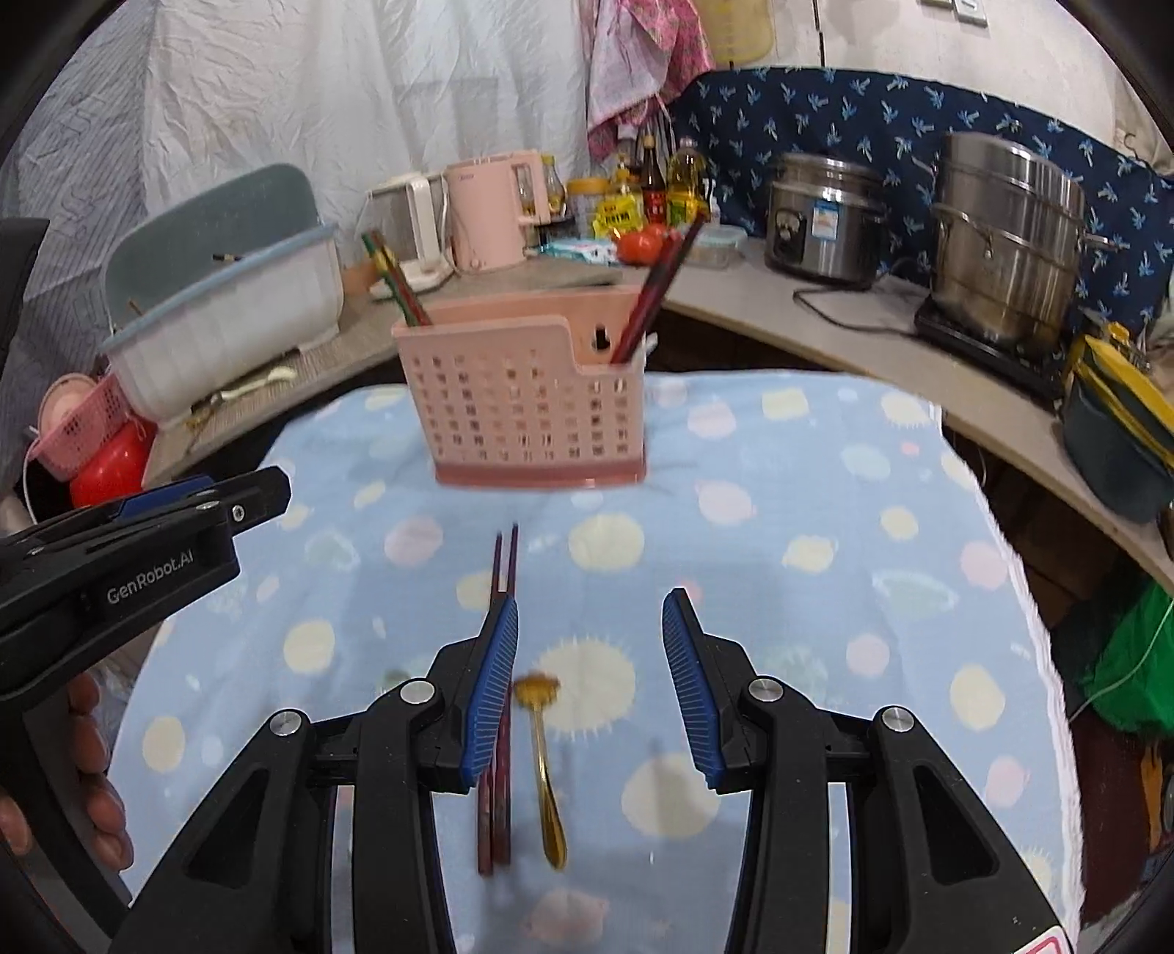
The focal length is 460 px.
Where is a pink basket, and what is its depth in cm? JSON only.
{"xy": [519, 398], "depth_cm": 32.6}
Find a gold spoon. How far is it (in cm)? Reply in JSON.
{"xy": [536, 690], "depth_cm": 24.7}
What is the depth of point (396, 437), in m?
0.446
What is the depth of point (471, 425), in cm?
34.9
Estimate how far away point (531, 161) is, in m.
0.670
